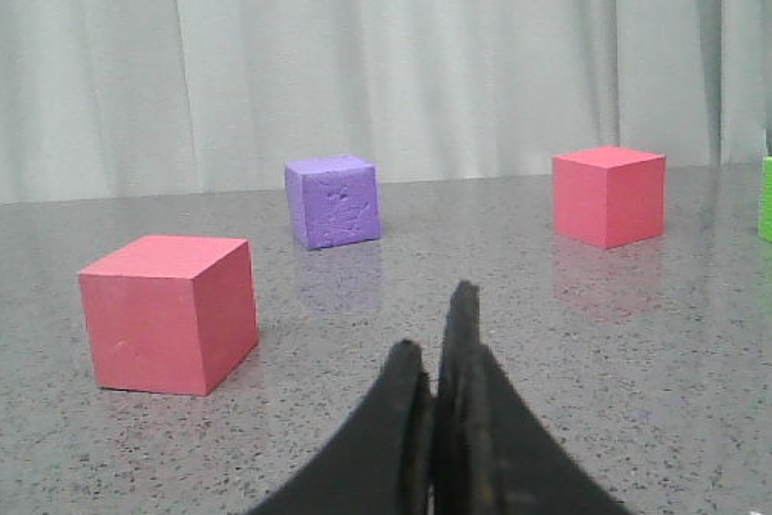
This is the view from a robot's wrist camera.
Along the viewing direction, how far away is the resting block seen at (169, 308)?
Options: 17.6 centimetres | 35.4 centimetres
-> 35.4 centimetres
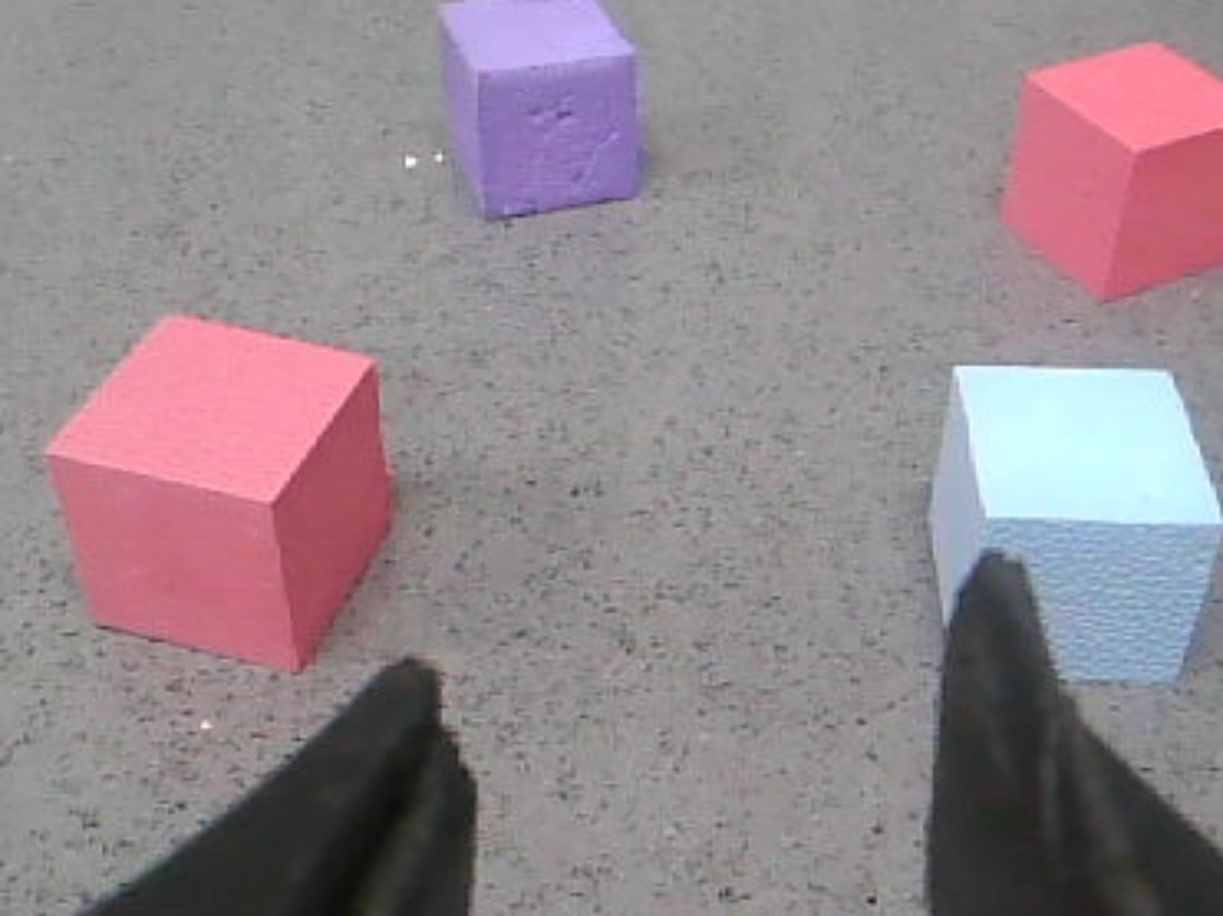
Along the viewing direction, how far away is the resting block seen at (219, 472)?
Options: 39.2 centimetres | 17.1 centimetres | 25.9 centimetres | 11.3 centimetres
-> 39.2 centimetres
